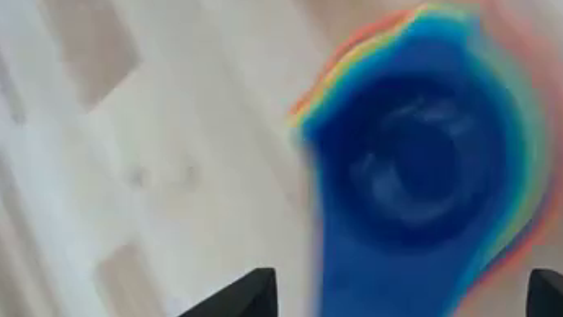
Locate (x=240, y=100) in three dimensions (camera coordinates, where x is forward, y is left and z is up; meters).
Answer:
(0.258, 0.018, 0.027)

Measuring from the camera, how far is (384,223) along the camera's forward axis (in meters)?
0.148

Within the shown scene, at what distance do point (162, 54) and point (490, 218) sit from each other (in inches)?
8.00

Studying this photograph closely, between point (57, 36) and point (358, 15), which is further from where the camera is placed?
point (57, 36)

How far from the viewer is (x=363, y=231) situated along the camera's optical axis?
0.485 ft

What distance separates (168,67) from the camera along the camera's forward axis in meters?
0.282

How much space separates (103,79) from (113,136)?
0.032m

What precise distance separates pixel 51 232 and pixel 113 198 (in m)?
0.053

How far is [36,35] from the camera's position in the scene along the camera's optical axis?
0.335m

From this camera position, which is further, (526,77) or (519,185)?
(526,77)

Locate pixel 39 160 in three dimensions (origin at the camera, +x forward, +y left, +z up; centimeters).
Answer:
(33.0, 13.8, -0.3)

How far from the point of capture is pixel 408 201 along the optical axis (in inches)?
5.80

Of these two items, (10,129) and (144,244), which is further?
(10,129)

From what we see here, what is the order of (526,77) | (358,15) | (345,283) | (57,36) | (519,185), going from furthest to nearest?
(57,36)
(358,15)
(526,77)
(345,283)
(519,185)

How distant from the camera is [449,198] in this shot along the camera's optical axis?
141mm

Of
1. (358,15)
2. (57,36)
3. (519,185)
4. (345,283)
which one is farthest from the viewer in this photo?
(57,36)

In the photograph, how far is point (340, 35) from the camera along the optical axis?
233 millimetres

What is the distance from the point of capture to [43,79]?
0.331 m

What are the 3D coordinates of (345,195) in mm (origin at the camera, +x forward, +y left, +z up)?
(152, -19, -11)

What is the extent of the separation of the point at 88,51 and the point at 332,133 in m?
0.206

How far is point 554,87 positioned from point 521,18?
29 millimetres

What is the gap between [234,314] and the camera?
0.081 meters

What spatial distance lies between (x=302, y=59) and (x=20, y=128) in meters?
0.192
